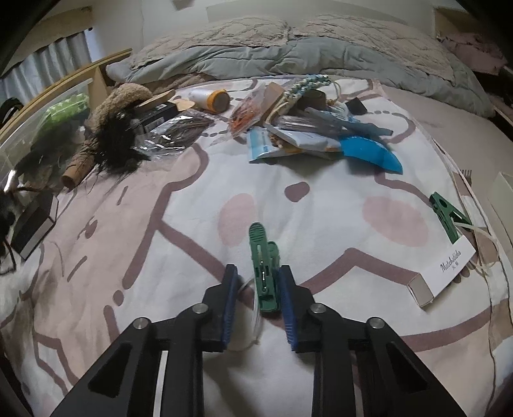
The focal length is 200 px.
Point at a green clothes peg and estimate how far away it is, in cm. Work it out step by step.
Position in the image: (264, 266)
Edges: (261, 223), (273, 313)
Span in pixels = √((273 - 261)² + (313 - 223)²) = 91 px
Physical span ≈ 5.4 cm
Depth = focal length × physical span / span in pixels = 200 × 5.4 / 91 = 11.9 cm
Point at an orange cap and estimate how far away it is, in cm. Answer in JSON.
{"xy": [210, 98], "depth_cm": 28.8}
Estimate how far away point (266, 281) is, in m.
0.105
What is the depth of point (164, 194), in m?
0.180
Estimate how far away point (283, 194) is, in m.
0.163
